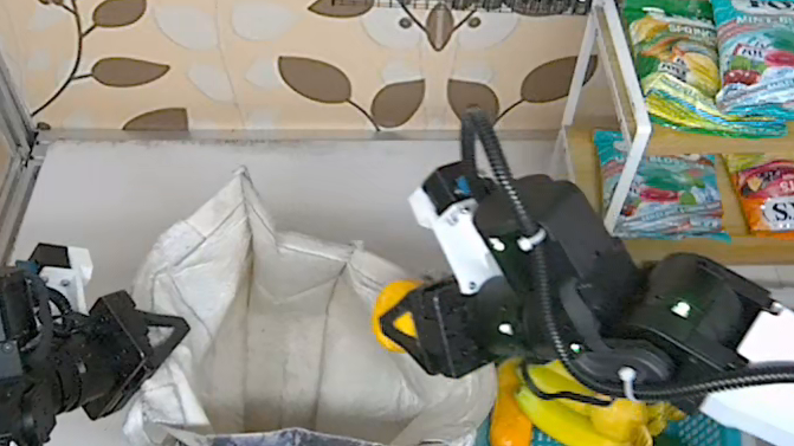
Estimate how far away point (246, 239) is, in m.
0.850
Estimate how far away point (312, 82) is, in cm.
119.7
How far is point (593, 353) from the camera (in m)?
0.512
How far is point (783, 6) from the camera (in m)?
0.808
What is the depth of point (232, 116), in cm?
123.7
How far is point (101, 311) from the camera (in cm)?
70.1
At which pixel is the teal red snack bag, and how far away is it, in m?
(783, 56), 0.757 m
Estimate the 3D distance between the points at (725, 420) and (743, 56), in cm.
40.0
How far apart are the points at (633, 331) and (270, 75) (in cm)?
80.7
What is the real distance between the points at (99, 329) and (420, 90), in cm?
63.9
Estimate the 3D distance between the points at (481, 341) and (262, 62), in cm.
67.4
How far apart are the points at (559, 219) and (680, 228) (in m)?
0.427
